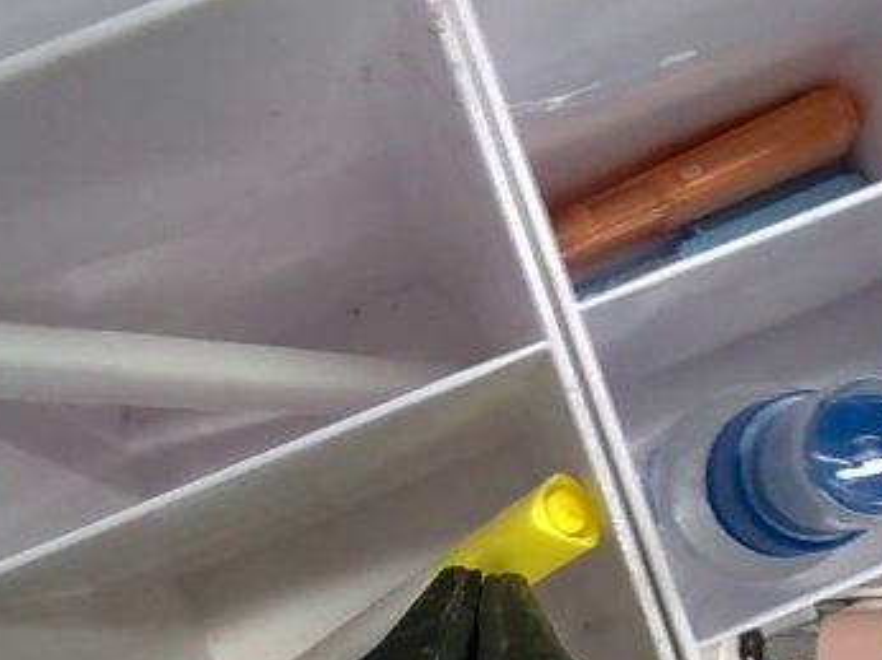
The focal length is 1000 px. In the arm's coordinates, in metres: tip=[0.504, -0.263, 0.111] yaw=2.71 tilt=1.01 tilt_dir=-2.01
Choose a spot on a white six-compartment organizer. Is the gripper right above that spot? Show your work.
White six-compartment organizer: at (302, 154)
Going straight down, the gripper lands at: (486, 593)
Gap right in the image ≈ -0.027 m
Gap up in the image ≈ 0.066 m
Image right, in the arm's axes = (cos(yaw), sin(yaw)) = (cos(2.71), sin(2.71)) = (-0.908, 0.418)
Image up, in the arm's axes = (-sin(yaw), cos(yaw)) = (-0.418, -0.908)
Move = gap right × image right + gap up × image up = -0.027 × (-0.908, 0.418) + 0.066 × (-0.418, -0.908) = (-0.003, -0.071) m
New position = tip + move = (0.504, -0.263) + (-0.003, -0.071) = (0.501, -0.334) m
Distance to move = √((-0.003)² + (-0.071)²) = 0.071 m
Lined up (within 0.02 m)? 0.071 ≥ 0.02, so no
